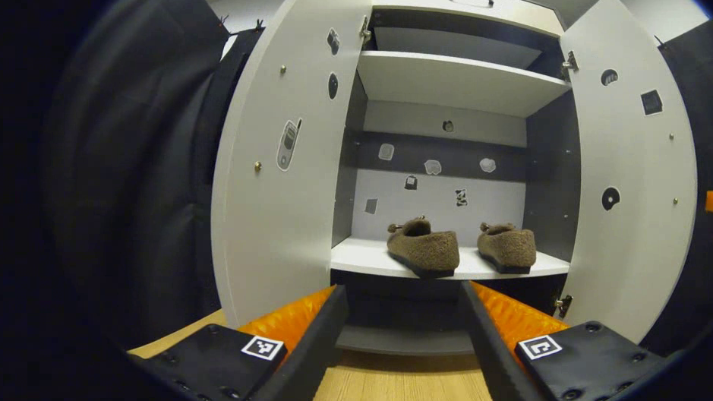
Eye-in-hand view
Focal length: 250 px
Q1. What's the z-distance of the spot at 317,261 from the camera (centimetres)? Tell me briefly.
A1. That's 36.4 centimeters.

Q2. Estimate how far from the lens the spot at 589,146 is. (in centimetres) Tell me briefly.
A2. Estimated at 30.7 centimeters.

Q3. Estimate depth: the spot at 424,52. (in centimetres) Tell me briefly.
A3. Estimated at 59.5 centimeters.

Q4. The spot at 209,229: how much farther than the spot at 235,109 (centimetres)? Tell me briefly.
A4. 70.0 centimeters more distance.

